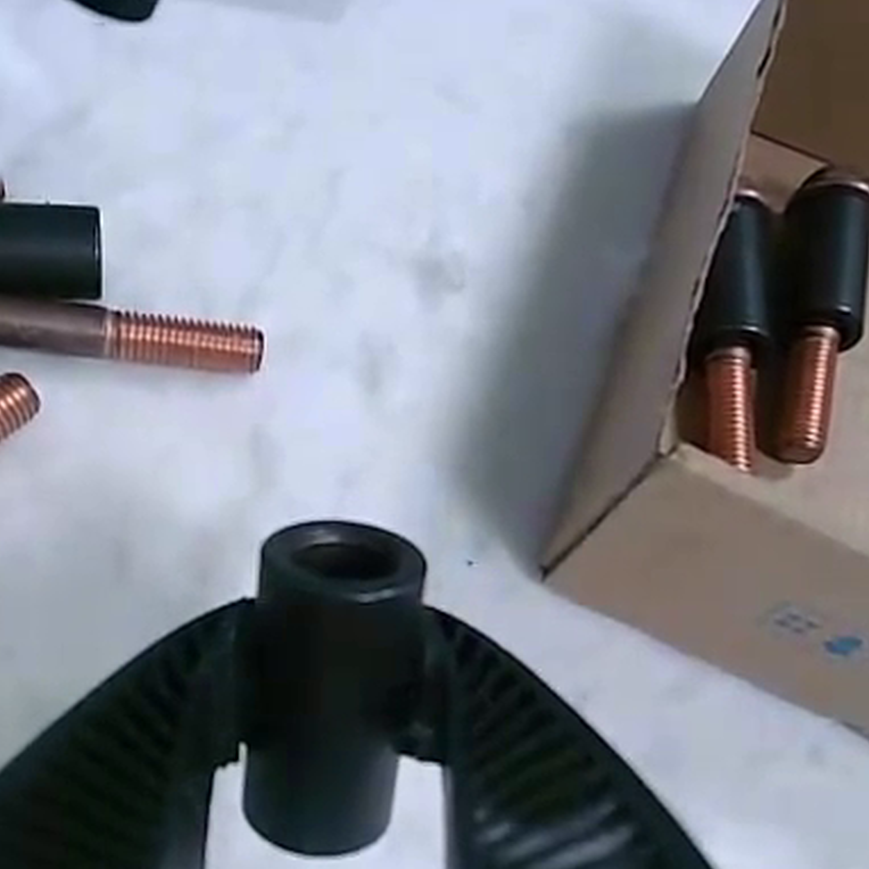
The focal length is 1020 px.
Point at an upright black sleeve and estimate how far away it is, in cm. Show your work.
Position in the image: (333, 667)
Edges: (342, 522), (342, 854)
Size in the image = 854 - 522 = 332 px
True size: about 4.2 cm
Distance = focal length * true size / size in the image = 1020 * 4.2 / 332 = 12.9 cm
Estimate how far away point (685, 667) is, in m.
0.188
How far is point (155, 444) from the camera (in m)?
0.192
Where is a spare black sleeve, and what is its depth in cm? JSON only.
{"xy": [1, 249], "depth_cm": 18.4}
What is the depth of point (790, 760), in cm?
18.4
